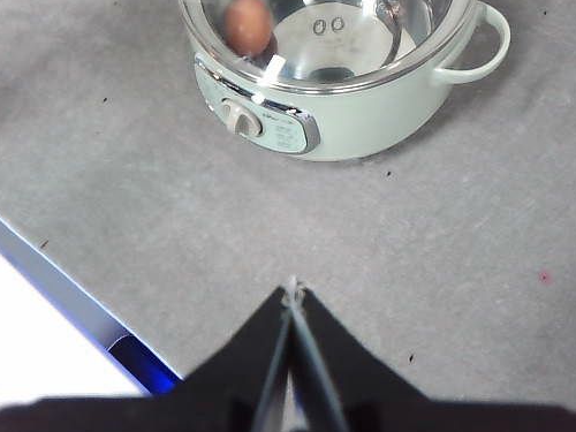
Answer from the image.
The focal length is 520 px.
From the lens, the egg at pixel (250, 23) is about 46 cm away.
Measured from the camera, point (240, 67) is 38 cm away.
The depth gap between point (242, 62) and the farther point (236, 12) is 7 cm.
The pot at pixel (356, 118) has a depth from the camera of 39 cm.
